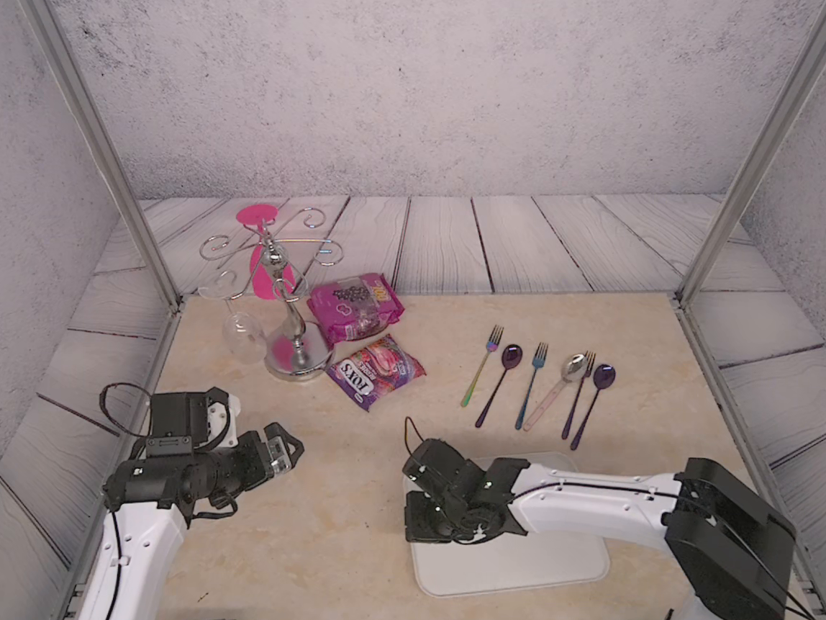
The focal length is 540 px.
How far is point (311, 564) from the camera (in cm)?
85.9
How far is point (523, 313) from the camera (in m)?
1.21
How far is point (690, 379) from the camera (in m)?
1.09
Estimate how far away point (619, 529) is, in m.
0.52
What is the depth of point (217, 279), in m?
0.87
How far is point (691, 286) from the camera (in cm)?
122.5
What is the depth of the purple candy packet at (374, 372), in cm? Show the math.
Actual size ~ 14.3 cm
Edge pixels: (343, 391), (405, 353)
Apparent size = sqrt((405 - 343)**2 + (391 - 353)**2) = 73 px
Distance from the camera = focal length * actual size / apparent size = 540 * 14.3 / 73 = 105.8 cm
